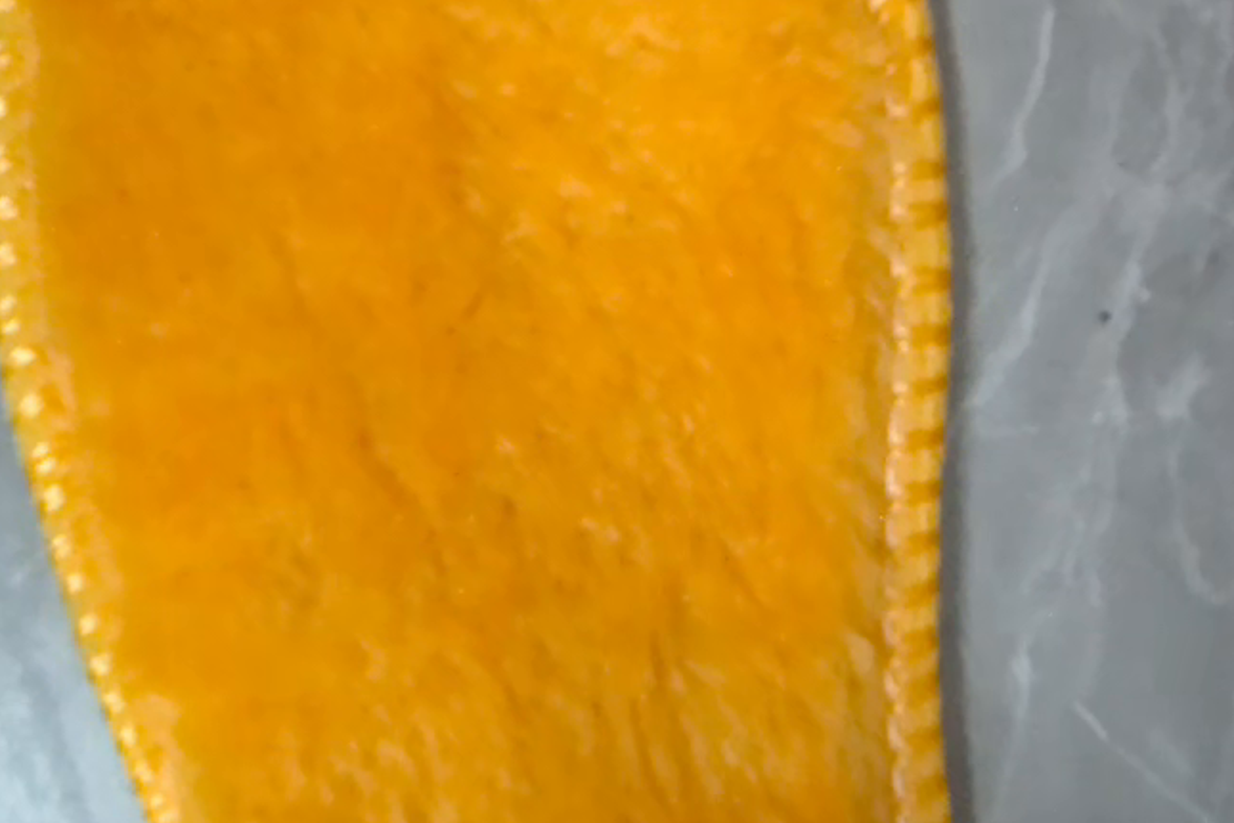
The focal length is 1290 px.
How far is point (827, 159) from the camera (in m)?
0.11
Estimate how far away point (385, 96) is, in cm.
10.8
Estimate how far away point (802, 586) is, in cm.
10.4
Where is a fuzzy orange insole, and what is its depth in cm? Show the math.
Location: (473, 238)
Opposite edges: (32, 465), (941, 408)
Size in pixels = √((941 − 32)² + (465 − 408)²) = 911 px
Physical size ≈ 7.4 cm
Distance = focal length × physical size ÷ size in pixels = 1290 × 7.4 ÷ 911 = 10.5 cm
